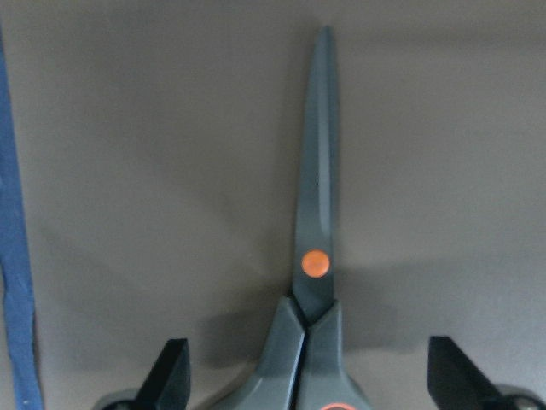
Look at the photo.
At its longest, the blade at (x=313, y=292) measures roughly 103 mm.
For the blade at (x=313, y=292), the width is 13 mm.
The distance from the camera to the blade at (x=313, y=292) is 146 mm.
